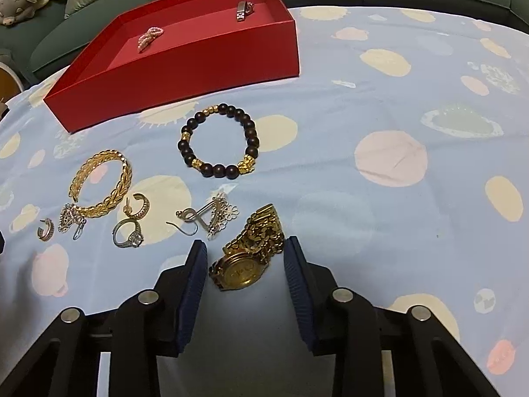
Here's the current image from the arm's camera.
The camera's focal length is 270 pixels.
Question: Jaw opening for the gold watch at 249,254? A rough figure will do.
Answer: approximately 2 centimetres

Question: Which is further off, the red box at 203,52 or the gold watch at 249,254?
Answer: the red box

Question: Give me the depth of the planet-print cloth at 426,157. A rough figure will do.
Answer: approximately 14 centimetres

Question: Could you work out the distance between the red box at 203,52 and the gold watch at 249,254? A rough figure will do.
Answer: approximately 15 centimetres

